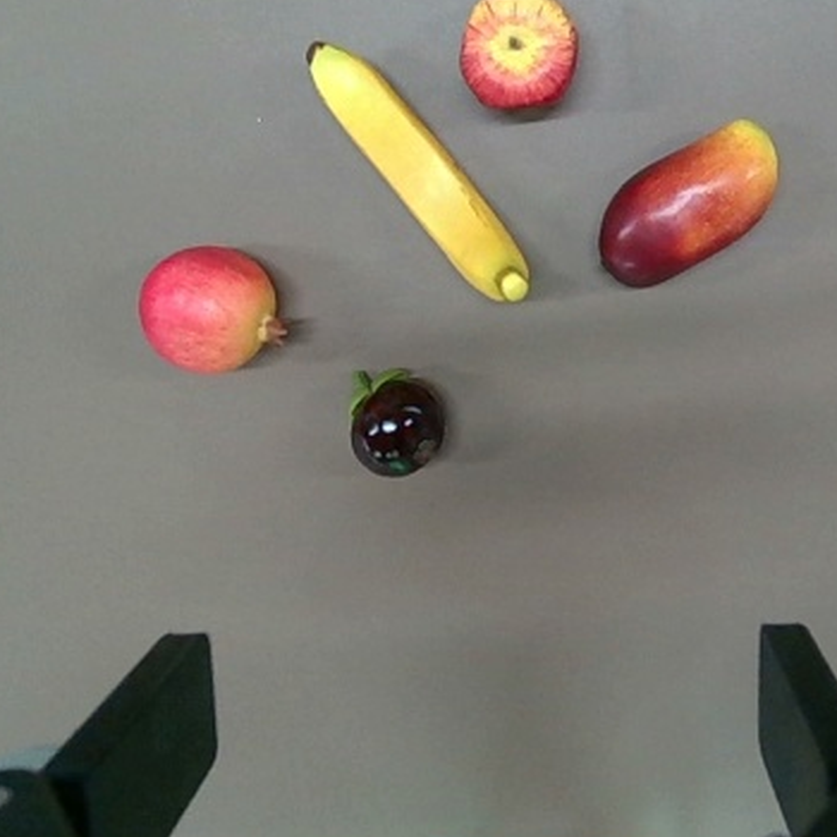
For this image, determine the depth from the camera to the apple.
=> 50.7cm
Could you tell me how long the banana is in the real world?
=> 18.9cm
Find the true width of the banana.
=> 4.0cm
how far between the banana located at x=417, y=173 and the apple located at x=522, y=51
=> 9.7cm
